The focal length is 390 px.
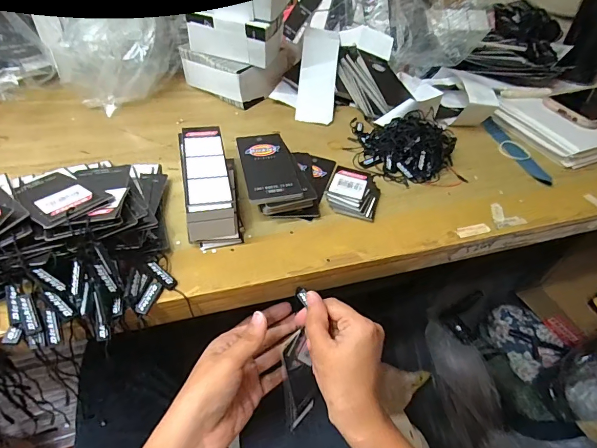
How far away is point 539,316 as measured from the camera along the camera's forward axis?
85.4cm

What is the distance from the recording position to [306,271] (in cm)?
33.6

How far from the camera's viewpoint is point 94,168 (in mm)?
372

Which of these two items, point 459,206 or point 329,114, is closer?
point 459,206

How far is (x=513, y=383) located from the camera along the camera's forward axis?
777 millimetres

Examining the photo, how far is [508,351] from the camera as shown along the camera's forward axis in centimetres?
84.3

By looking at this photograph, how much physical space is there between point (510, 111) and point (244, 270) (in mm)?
434

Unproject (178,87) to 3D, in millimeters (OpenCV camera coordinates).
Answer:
(-168, -191, 544)

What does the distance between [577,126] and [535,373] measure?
0.538 m

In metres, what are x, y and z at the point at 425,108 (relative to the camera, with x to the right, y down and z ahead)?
(0.163, -0.147, 0.497)

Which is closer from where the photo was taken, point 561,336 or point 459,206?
point 459,206

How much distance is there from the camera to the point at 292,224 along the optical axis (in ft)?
1.205

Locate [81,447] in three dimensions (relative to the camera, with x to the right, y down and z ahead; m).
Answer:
(-0.216, 0.222, 0.386)

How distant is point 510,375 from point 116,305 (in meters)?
0.789

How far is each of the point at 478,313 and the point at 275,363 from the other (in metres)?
0.696

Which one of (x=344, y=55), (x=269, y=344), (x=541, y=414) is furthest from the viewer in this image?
(x=541, y=414)

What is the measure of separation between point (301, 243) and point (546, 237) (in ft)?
0.896

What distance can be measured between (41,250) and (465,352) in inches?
30.53

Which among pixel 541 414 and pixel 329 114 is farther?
pixel 541 414

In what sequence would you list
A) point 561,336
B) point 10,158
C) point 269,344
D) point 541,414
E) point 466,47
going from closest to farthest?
point 269,344
point 10,158
point 466,47
point 541,414
point 561,336

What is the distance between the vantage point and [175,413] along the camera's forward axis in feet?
0.905

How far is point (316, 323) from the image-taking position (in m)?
0.311

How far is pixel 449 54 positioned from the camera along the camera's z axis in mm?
478
